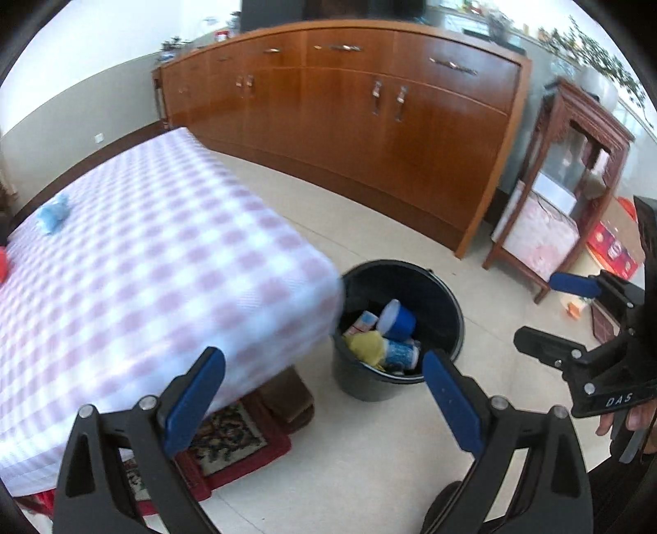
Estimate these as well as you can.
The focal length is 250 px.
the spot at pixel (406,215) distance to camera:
35.8 inches.
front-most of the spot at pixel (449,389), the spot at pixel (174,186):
The spot at pixel (449,389).
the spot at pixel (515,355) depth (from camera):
23.0 inches.
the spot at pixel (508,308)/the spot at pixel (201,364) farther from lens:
The spot at pixel (508,308).
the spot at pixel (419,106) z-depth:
23.9 inches.
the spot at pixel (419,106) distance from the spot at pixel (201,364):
33.7 inches.
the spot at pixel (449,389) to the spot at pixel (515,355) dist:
30.6 inches.
